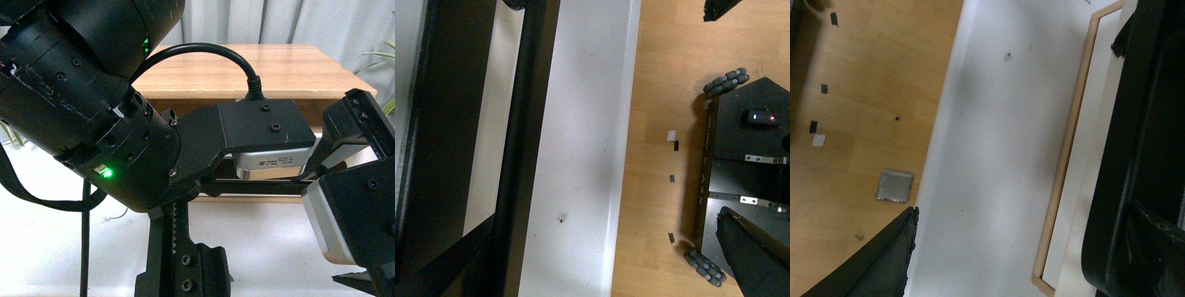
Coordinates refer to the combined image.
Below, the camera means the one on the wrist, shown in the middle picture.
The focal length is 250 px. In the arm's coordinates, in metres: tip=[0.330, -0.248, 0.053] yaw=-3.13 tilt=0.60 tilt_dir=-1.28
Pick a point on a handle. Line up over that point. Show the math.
Handle: at (527, 124)
Where the gripper would land: (633, 170)
Offset right in the picture ≈ -0.025 m
Offset up in the picture ≈ 0.028 m
Picture right, in the arm's axes = (cos(yaw), sin(yaw)) = (cos(-3.13), sin(-3.13)) = (-1.000, -0.012)
Picture up, in the arm's axes = (-sin(yaw), cos(yaw)) = (0.012, -1.000)
Move = offset right * picture right + offset up * picture up = -0.025 * (-1.000, -0.012) + 0.028 * (0.012, -1.000) = (0.025, -0.028) m
Target = tip + move = (0.330, -0.248) + (0.025, -0.028) = (0.355, -0.276) m
Length of the move = sqrt(0.025^2 + (-0.028)^2) = 0.038 m
Already lined up (within 0.02 m)? 0.038 >= 0.02, so no
